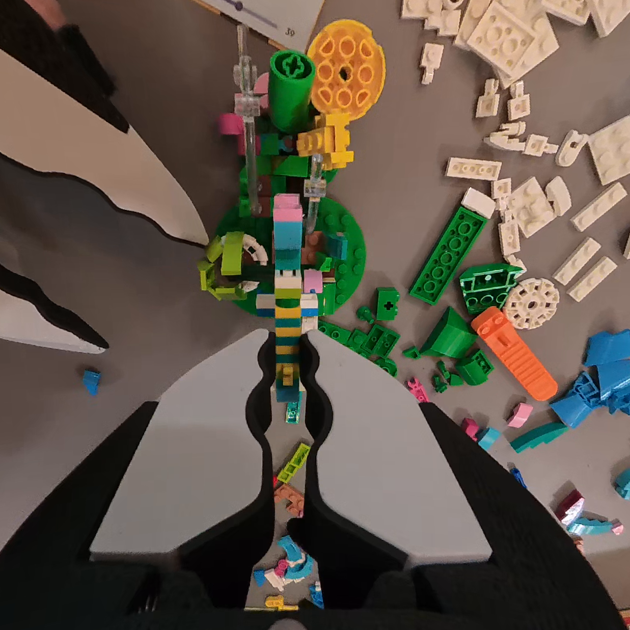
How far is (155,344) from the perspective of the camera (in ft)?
0.76

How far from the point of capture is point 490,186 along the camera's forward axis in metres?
0.21

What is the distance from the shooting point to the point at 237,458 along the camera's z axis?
0.253ft

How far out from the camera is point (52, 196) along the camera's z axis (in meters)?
0.20

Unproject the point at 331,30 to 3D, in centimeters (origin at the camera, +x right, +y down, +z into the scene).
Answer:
(0.4, -10.0, 16.1)

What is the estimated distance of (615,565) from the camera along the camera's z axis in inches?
11.96

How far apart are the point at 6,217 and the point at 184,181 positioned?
0.10 m

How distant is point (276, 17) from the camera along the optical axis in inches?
7.38

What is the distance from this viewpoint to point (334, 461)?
3.06 inches

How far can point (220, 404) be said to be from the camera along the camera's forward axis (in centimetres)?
9.1

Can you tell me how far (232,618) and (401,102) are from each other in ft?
0.68

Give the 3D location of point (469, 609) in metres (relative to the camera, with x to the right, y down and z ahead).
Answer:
(0.021, 0.041, 0.054)

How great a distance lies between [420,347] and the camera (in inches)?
9.45

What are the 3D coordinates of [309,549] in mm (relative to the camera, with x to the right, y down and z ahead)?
(-1, 46, 75)
